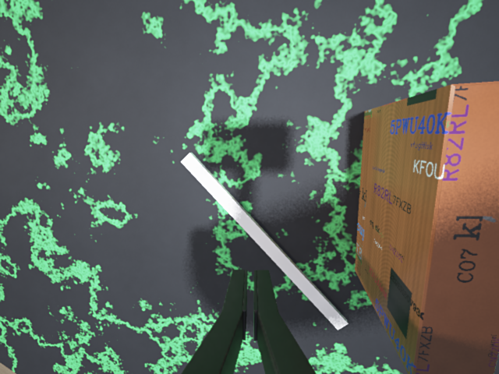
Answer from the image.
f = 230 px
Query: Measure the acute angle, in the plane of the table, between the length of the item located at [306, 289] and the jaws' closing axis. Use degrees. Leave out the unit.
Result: 46
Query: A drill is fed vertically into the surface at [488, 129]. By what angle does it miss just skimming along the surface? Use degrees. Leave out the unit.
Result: 90
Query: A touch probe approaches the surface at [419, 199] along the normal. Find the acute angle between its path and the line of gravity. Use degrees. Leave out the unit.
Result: 90
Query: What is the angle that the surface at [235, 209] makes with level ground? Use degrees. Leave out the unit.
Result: 1
